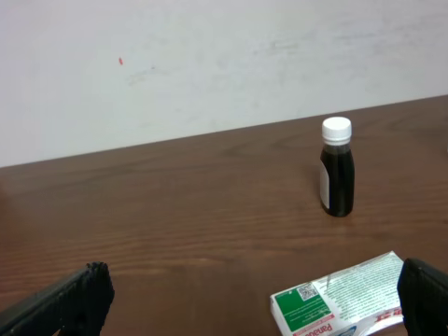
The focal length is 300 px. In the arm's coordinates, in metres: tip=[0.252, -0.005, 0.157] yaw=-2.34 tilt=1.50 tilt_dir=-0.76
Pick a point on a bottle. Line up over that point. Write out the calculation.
Bottle: at (337, 173)
Going straight down, the gripper lands: below the picture
Gap right in the picture ~ 0.084 m
Gap up in the picture ~ 0.216 m
Picture right, in the arm's axes = (cos(yaw), sin(yaw)) = (cos(-2.34), sin(-2.34)) = (-0.696, -0.718)
Picture up, in the arm's axes = (-sin(yaw), cos(yaw)) = (0.718, -0.696)
Move = gap right * picture right + gap up * picture up = 0.084 * (-0.696, -0.718) + 0.216 * (0.718, -0.696) = (0.097, -0.211) m
New position = tip + move = (0.252, -0.005) + (0.097, -0.211) = (0.349, -0.216) m
Distance to move = sqrt(0.097**2 + (-0.211)**2) = 0.232 m
Already lined up (within 0.02 m)? 0.232 >= 0.02, so no
